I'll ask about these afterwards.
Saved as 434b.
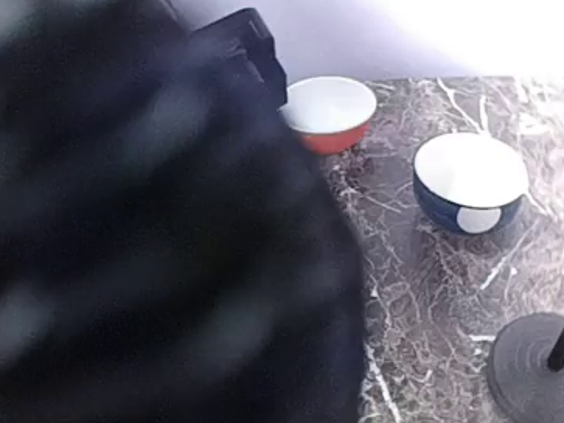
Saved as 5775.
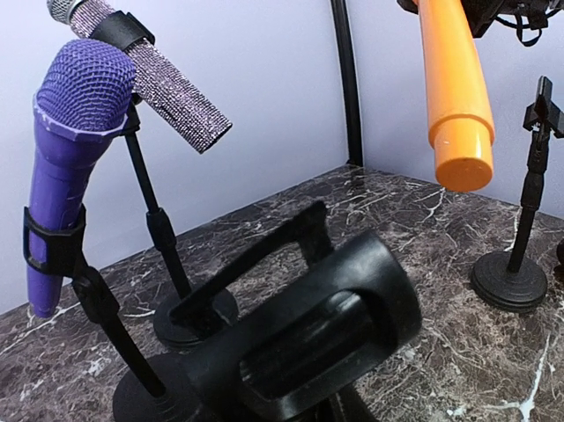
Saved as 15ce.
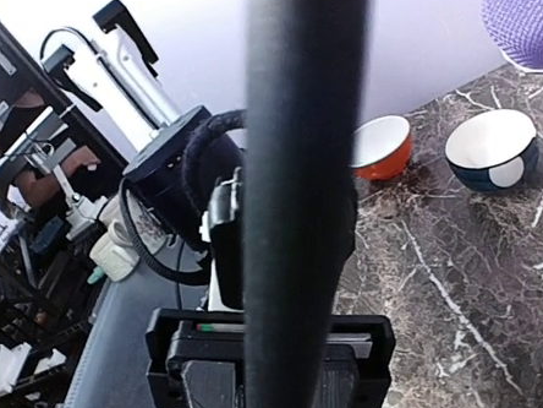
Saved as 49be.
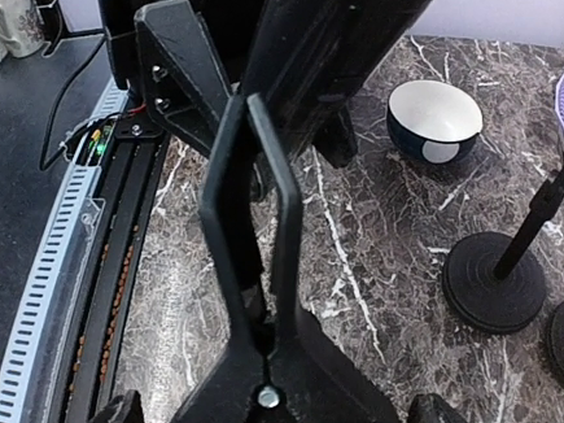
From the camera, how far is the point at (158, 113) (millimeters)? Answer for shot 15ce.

326 mm

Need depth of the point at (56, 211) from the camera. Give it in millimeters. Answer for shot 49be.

483 mm

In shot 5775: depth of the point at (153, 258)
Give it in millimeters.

506 mm

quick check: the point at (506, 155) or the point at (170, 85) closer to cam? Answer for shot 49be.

the point at (170, 85)

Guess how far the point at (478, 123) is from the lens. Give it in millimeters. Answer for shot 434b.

644 mm

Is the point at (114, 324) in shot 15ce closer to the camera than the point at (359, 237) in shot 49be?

no

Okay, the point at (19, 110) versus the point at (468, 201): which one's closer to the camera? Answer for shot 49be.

the point at (468, 201)

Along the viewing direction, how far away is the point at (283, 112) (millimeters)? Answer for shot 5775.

688 mm

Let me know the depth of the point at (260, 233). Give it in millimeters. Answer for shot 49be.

459 mm

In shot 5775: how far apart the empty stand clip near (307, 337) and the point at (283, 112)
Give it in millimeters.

681 mm

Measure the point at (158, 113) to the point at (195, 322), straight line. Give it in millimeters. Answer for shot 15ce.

214 mm

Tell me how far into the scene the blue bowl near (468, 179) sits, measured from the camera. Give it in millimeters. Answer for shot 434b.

515 mm

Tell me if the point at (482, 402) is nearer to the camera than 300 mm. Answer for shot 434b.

no

